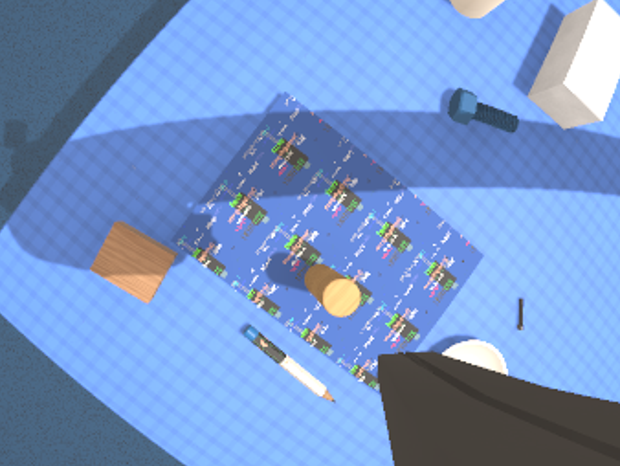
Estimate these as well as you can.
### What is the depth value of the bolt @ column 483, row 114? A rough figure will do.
roughly 15 inches

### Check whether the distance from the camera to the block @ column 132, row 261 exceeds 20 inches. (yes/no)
no

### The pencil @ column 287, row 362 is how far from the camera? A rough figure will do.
roughly 15 inches

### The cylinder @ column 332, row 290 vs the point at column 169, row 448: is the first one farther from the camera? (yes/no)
no

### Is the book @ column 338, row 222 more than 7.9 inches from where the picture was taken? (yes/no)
yes

